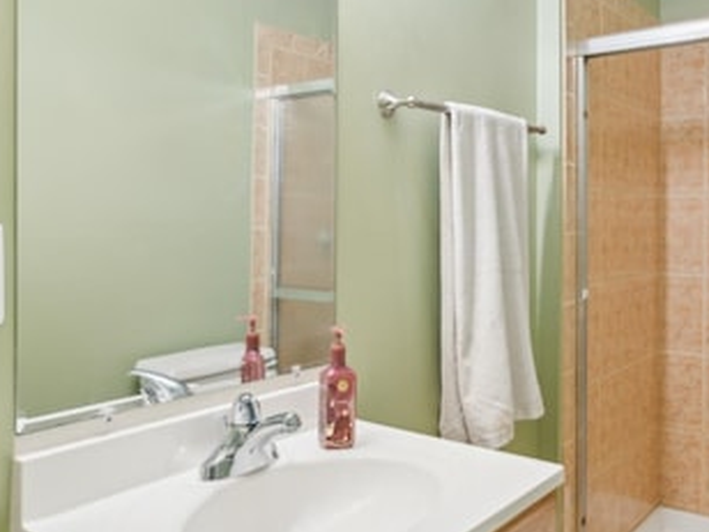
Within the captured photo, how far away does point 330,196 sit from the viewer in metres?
1.40

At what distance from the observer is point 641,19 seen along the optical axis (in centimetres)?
252

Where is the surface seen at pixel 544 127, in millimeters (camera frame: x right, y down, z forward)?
(563, -408, 1993)

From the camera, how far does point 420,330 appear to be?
1.65 metres

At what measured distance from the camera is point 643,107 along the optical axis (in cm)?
260

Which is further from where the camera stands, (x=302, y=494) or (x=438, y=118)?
(x=438, y=118)

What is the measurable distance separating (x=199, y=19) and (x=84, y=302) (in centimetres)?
50

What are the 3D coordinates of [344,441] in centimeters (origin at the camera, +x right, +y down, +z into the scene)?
(-1, 31, 128)

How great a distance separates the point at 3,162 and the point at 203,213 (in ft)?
1.10

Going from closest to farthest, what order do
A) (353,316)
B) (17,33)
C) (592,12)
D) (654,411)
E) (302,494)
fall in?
1. (17,33)
2. (302,494)
3. (353,316)
4. (592,12)
5. (654,411)

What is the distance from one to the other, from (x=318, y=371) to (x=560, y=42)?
1.27 meters

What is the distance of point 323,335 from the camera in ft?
4.59

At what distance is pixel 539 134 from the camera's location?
6.74ft

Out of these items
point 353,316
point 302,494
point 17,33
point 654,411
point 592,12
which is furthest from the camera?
point 654,411

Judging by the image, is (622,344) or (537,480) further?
(622,344)

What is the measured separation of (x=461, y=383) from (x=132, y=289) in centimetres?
84

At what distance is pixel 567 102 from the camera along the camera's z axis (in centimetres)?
203

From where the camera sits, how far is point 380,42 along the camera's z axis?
148cm

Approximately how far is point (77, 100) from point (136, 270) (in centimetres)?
27

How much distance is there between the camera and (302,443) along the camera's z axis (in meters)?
1.30

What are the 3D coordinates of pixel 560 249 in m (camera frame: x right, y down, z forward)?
(0.63, -0.05, 2.06)

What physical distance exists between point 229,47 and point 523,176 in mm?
889

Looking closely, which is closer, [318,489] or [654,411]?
[318,489]
